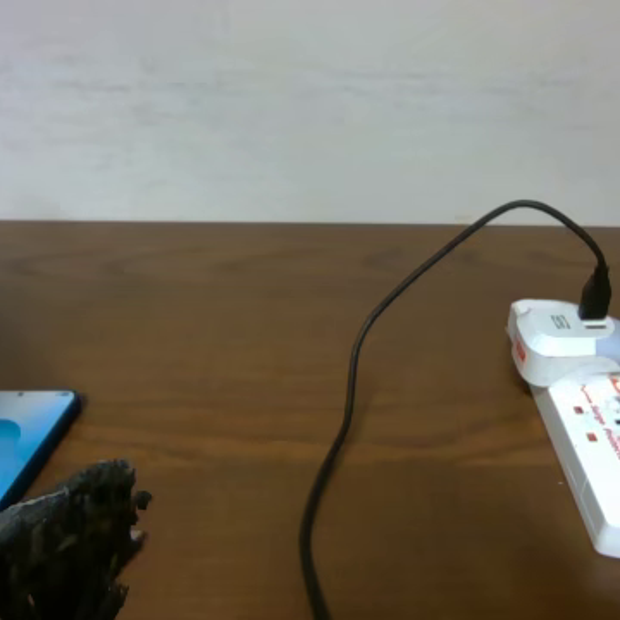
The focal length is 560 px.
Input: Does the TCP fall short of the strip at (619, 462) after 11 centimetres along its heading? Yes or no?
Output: Yes
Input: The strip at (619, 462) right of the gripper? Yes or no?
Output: Yes
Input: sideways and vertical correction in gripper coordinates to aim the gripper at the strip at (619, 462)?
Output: Right: 11.5 centimetres / down: 12.2 centimetres
